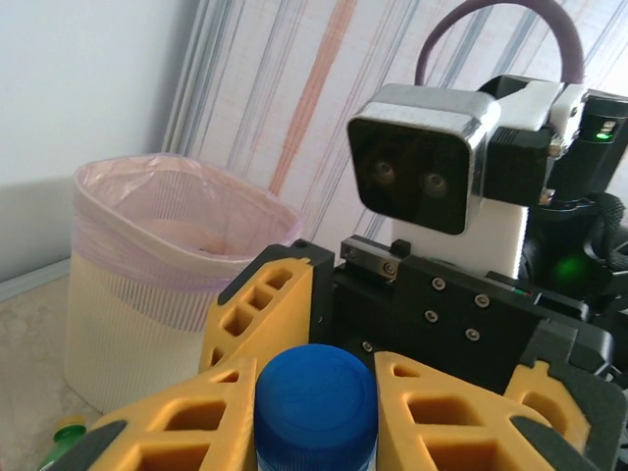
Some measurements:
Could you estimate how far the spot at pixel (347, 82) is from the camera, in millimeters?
~721 mm.
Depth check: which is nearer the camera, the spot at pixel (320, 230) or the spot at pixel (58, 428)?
The spot at pixel (58, 428).
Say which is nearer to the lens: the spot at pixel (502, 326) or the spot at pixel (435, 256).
The spot at pixel (502, 326).
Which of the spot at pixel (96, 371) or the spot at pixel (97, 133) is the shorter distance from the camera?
The spot at pixel (96, 371).
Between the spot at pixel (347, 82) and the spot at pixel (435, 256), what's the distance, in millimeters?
~633 mm.
